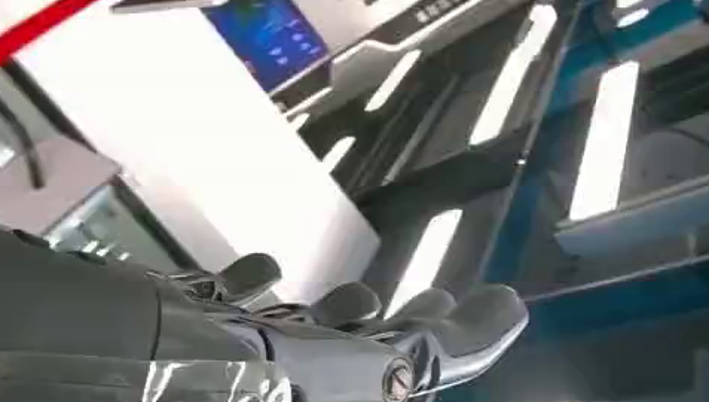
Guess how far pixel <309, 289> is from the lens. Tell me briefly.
Looks like 3.75 m.
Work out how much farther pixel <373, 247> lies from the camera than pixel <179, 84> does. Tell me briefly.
0.77 m, approximately.
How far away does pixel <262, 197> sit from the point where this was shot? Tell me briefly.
Somewhere near 3.67 m.
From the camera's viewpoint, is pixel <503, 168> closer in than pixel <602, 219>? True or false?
false
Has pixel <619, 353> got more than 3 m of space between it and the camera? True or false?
false
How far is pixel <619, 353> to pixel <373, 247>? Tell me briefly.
About 2.06 m, straight-line.
